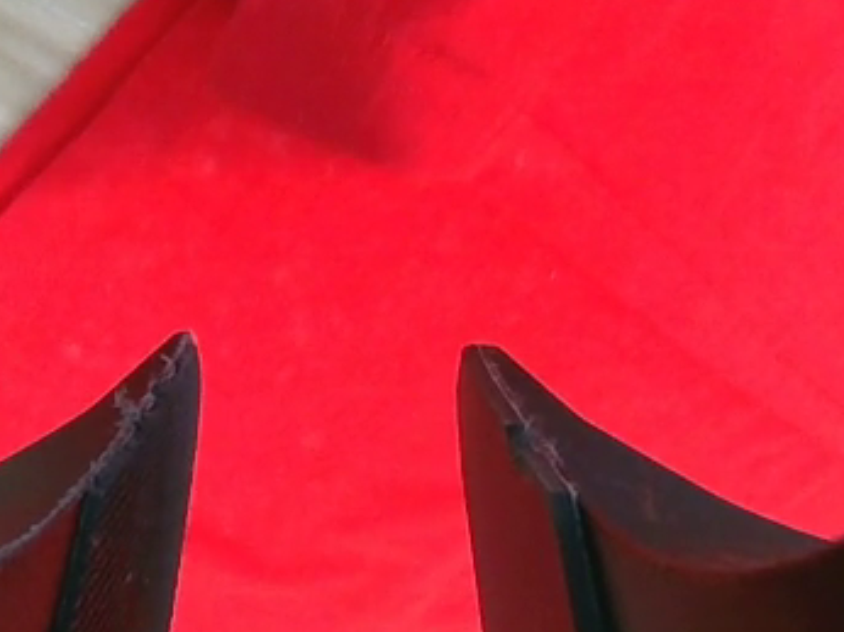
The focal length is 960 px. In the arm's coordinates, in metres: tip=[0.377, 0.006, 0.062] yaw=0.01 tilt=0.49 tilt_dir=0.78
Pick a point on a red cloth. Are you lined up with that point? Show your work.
Red cloth: pixel (628, 40)
Going straight down, the gripper lands at: (245, 214)
Offset right in the picture ≈ 0.083 m
Offset up in the picture ≈ 0.026 m
Picture right, in the arm's axes = (cos(yaw), sin(yaw)) = (cos(0.01), sin(0.01)) = (1.000, 0.010)
Picture up, in the arm's axes = (-sin(yaw), cos(yaw)) = (-0.010, 1.000)
Move = offset right × picture right + offset up × picture up = 0.083 × (1.000, 0.010) + 0.026 × (-0.010, 1.000) = (0.083, 0.027) m
Goal = tip + move = (0.377, 0.006) + (0.083, 0.027) = (0.460, 0.033) m
Distance to move = √(0.083² + 0.027²) = 0.087 m
Lined up (within 0.02 m)? 0.087 ≥ 0.02, so no
